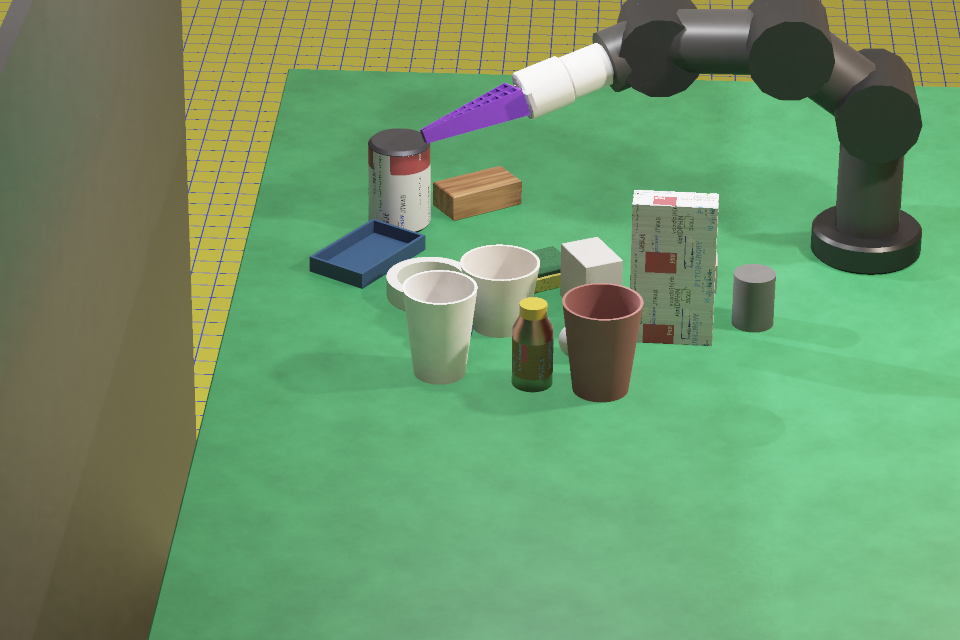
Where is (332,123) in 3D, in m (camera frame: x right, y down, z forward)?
(-0.188, -0.250, 4.361)

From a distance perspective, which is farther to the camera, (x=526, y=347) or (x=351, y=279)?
(x=351, y=279)

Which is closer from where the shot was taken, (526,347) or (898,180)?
(526,347)

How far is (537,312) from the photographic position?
3.704 m

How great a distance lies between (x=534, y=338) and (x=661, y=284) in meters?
0.183

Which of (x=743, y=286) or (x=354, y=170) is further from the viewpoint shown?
(x=354, y=170)

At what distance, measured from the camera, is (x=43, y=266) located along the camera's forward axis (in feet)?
11.408

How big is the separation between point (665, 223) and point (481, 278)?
21.4 cm

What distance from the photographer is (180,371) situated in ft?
15.081

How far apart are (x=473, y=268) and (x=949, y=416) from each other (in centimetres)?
56.6

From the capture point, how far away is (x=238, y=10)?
6.784 metres

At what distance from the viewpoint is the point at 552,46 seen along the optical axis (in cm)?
663.8

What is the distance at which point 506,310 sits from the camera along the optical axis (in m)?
3.829

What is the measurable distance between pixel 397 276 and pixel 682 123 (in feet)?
1.945

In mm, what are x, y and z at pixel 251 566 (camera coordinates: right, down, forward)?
(-228, 246, 3419)

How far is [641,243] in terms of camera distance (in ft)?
12.421

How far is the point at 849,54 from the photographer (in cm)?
392.0

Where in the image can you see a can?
(399, 178)
